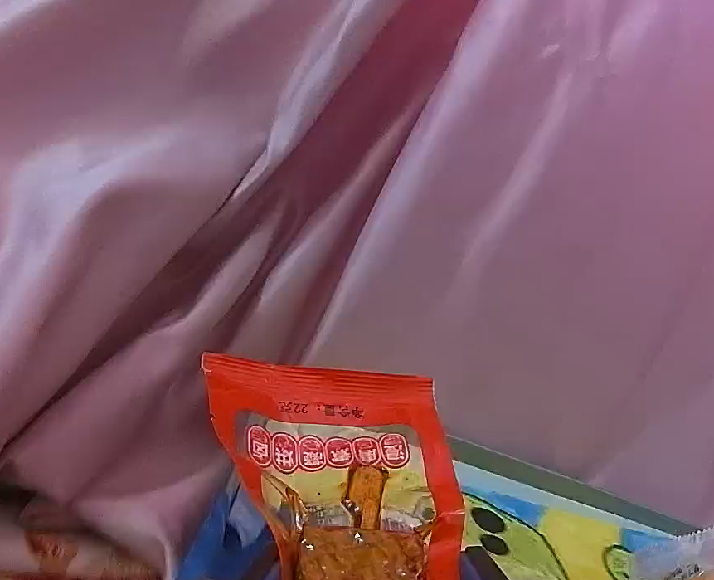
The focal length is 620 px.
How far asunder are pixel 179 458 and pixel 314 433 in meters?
0.16

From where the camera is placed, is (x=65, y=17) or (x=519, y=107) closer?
(x=65, y=17)

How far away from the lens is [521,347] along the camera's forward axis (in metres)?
0.36

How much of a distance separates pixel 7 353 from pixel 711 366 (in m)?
0.42

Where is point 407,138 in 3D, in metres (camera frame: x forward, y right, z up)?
(0.341, 0.027, 0.086)

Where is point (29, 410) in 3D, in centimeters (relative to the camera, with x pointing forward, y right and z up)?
(20.6, -12.3, -4.0)

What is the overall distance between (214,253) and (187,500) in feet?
0.43

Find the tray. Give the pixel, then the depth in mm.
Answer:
(577, 496), 393 mm

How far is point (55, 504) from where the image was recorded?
0.21 metres

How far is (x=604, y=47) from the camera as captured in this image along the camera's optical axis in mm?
293

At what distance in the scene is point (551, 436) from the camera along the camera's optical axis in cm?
38.8

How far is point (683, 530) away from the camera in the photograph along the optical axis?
39.6cm

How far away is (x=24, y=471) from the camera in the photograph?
205 mm

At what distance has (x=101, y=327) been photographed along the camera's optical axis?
246 mm

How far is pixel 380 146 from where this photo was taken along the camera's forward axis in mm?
348

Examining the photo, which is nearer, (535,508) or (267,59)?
(267,59)

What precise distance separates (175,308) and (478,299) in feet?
0.55

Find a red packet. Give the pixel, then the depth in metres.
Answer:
(349, 504), 0.136 metres

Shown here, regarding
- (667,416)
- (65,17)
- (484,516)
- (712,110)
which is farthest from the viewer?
(667,416)
